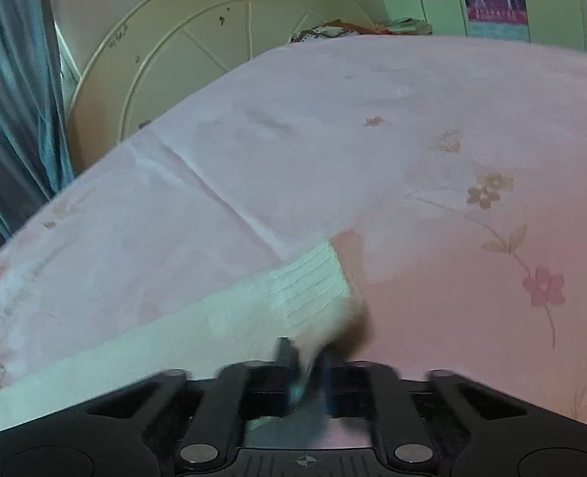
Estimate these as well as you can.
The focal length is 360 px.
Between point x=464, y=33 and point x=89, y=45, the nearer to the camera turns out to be point x=89, y=45.
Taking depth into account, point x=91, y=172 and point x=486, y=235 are 20.7 inches apart.
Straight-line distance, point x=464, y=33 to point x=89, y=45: 78.5 inches.
